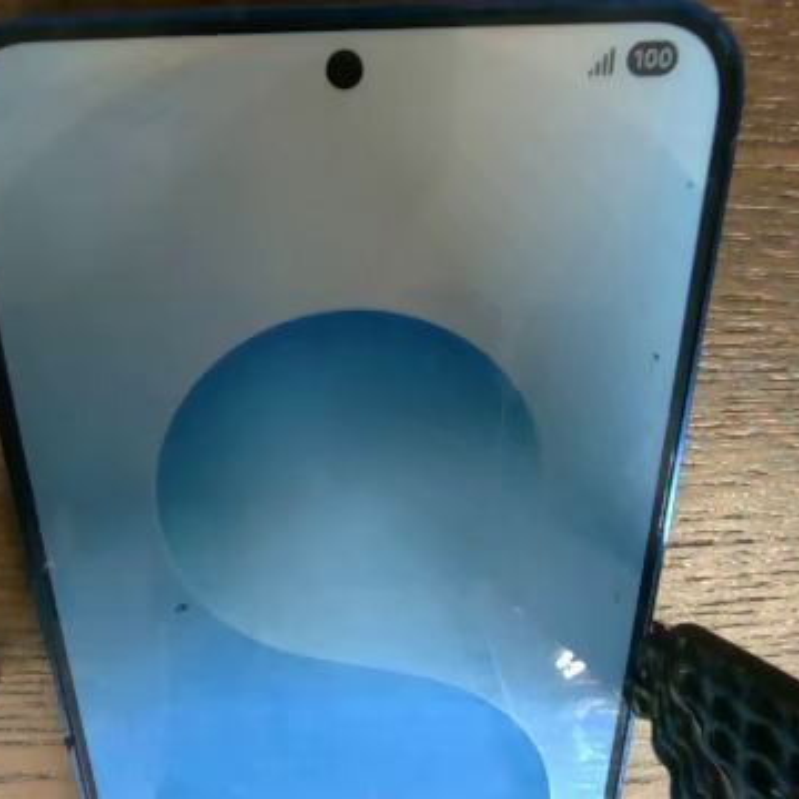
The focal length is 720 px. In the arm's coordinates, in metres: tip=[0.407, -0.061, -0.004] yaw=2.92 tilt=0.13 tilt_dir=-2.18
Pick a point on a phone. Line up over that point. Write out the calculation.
Phone: at (336, 225)
Spot straight below the gripper: (317, 655)
Gap right in the image ≈ 0.002 m
Gap up in the image ≈ 0.057 m
Image right, in the arm's axes = (cos(yaw), sin(yaw)) = (cos(2.92), sin(2.92)) = (-0.976, 0.220)
Image up, in the arm's axes = (-sin(yaw), cos(yaw)) = (-0.220, -0.976)
Move = gap right × image right + gap up × image up = 0.002 × (-0.976, 0.220) + 0.057 × (-0.220, -0.976) = (-0.014, -0.055) m
Goal = tip + move = (0.407, -0.061) + (-0.014, -0.055) = (0.393, -0.116) m
Length of the move = √((-0.014)² + (-0.055)²) = 0.057 m
Already lined up (within 0.02 m)? 0.057 ≥ 0.02, so no
